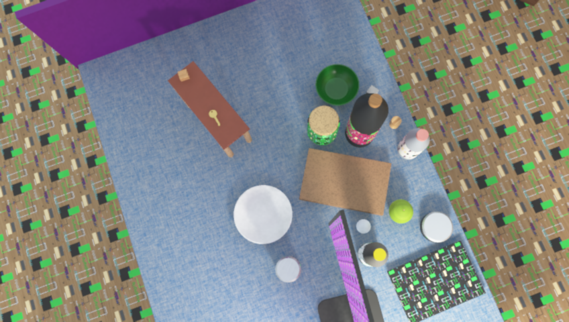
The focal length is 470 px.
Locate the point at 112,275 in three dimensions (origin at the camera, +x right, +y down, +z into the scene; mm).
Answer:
(-756, 502, 2049)

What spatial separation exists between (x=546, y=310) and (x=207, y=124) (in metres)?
1.654

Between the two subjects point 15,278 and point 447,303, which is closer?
point 447,303

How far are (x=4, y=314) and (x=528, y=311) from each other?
224.5cm

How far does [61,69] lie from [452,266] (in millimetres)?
1955

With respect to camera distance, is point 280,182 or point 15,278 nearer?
point 280,182

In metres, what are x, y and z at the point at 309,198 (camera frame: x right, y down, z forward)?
(0.072, 0.107, 1.338)

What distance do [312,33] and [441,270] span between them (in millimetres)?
804

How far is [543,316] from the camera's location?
1951 mm

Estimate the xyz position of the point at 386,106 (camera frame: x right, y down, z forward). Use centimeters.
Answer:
(25.4, -13.6, 115.7)

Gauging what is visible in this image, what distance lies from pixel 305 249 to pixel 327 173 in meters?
0.228

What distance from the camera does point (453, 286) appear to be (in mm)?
1286

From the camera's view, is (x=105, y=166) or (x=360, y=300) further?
(x=105, y=166)

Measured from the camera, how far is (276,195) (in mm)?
1355

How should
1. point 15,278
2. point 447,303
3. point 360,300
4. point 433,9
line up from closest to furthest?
point 360,300 → point 447,303 → point 15,278 → point 433,9

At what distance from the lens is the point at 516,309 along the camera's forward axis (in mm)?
1960

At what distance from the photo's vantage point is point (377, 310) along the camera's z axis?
128.7cm

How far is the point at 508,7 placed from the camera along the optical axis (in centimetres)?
222.5

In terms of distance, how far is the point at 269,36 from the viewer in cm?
146.8

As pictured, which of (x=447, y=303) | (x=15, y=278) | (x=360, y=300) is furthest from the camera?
(x=15, y=278)

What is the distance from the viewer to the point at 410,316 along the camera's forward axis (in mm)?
1275

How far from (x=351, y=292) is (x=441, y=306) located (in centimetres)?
40.4

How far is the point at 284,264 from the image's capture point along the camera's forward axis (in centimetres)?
121.1
